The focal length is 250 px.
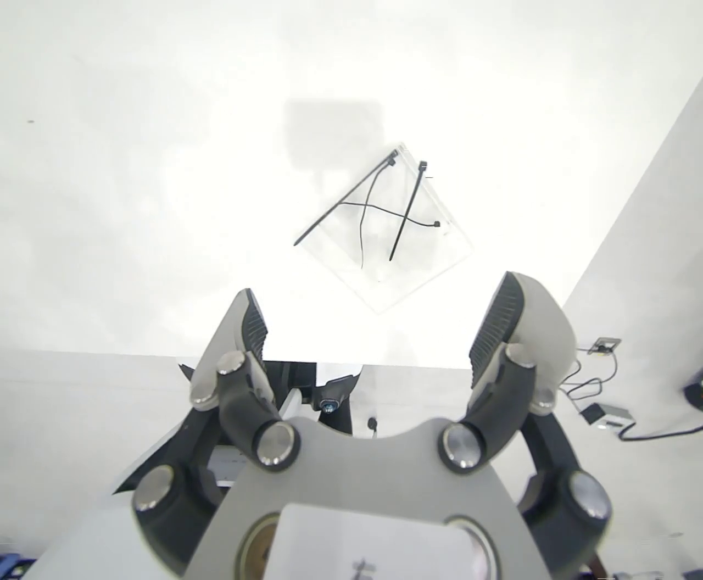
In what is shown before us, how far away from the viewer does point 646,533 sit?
2.634 metres

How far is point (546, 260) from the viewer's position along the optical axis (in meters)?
0.228

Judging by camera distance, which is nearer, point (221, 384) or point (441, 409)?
point (221, 384)

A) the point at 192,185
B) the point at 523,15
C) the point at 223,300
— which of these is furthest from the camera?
the point at 223,300

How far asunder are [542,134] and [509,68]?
50mm

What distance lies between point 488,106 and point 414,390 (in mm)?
1539

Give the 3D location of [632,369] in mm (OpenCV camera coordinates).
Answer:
(1455, 548, 1369)

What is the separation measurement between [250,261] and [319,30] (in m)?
0.174

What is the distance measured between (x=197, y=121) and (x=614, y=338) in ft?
5.839

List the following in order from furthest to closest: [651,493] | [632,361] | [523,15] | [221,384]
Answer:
1. [651,493]
2. [632,361]
3. [523,15]
4. [221,384]

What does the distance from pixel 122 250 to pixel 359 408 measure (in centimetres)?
161.3

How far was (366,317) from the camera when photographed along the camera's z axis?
0.261m

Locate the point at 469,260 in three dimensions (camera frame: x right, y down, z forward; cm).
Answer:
(9.0, -1.0, 22.7)

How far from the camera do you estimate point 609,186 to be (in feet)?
0.639

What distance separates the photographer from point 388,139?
0.571ft

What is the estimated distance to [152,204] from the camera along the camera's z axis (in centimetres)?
19.5

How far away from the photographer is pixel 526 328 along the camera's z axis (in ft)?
0.261

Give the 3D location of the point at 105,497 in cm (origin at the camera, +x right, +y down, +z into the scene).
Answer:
(-35.4, 30.0, 32.0)

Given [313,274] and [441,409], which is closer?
[313,274]

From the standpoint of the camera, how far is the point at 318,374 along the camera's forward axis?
2.527ft

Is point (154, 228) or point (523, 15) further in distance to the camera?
point (154, 228)

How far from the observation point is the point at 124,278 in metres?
0.229

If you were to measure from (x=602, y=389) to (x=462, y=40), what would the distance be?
2.036 meters
